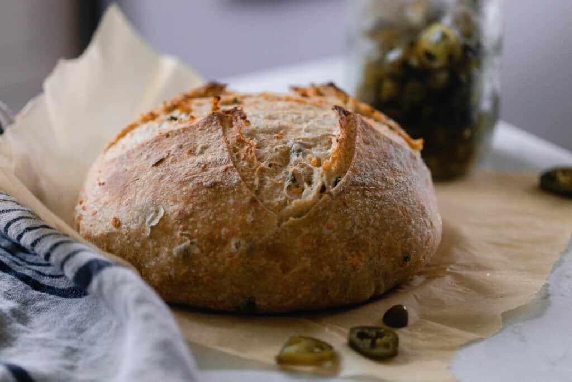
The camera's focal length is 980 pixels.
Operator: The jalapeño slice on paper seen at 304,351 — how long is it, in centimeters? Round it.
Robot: 3 centimeters
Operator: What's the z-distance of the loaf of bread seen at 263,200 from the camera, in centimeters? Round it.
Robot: 52 centimeters
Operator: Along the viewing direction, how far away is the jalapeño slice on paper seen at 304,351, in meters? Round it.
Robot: 0.48 meters
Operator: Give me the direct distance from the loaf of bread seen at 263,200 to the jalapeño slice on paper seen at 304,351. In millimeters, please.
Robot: 86 millimeters
